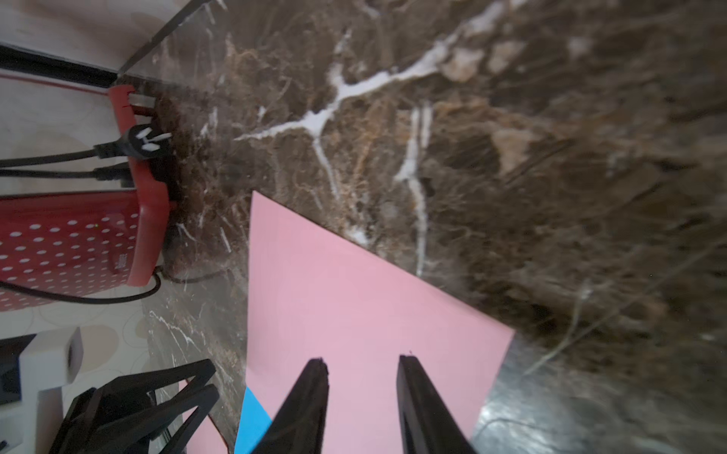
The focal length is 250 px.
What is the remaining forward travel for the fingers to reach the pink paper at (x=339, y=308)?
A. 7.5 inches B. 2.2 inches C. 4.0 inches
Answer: B
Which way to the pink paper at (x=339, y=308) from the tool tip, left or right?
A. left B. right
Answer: A
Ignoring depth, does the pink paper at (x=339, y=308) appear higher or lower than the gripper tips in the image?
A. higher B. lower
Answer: A
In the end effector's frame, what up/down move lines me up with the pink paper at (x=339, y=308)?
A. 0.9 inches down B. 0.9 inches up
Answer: A
